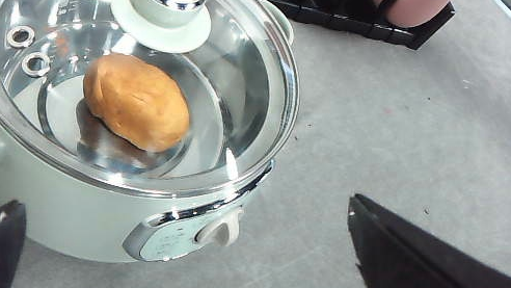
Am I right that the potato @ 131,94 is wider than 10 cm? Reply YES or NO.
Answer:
NO
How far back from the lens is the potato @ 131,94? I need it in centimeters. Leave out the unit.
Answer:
35.6
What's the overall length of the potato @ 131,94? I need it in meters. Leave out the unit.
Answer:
0.091
